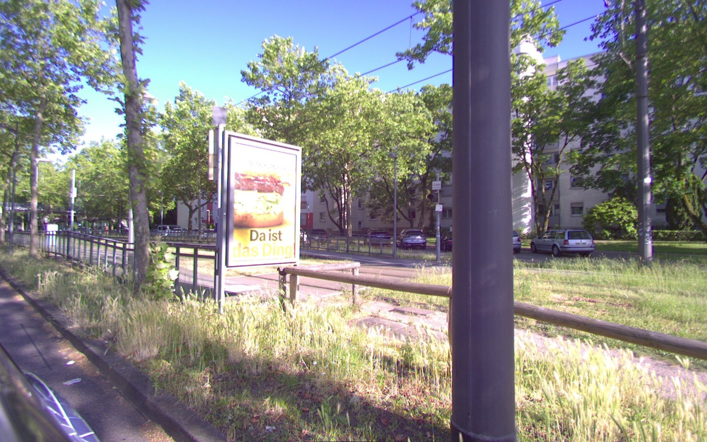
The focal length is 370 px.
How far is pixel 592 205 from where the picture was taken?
37.0 metres

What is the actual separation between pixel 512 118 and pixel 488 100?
16 cm

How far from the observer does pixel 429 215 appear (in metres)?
47.6

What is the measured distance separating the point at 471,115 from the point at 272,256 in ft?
14.7

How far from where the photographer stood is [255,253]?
5648 mm

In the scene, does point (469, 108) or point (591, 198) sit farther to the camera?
point (591, 198)

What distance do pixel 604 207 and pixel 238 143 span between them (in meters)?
36.4

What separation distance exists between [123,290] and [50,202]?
274ft

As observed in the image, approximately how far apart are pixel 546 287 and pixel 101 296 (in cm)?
889

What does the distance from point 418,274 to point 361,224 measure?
42.5m

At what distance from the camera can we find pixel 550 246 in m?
20.5

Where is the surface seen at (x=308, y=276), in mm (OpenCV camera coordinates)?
(-1154, 1594, 10624)

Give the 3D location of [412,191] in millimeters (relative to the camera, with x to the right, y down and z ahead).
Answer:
(8260, -3521, 46630)

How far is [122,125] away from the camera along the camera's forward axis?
18.5ft

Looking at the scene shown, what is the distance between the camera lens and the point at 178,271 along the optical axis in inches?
218

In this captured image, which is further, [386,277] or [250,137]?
[386,277]

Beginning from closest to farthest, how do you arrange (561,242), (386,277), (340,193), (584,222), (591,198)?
(386,277) → (561,242) → (584,222) → (591,198) → (340,193)

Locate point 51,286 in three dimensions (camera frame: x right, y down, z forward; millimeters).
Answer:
(-5967, 1303, 7388)

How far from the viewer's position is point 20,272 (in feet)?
34.8

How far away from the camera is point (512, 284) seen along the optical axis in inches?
344

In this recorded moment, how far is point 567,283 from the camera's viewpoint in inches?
352

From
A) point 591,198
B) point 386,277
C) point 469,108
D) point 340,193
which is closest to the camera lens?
point 469,108

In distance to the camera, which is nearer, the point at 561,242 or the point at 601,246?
the point at 561,242
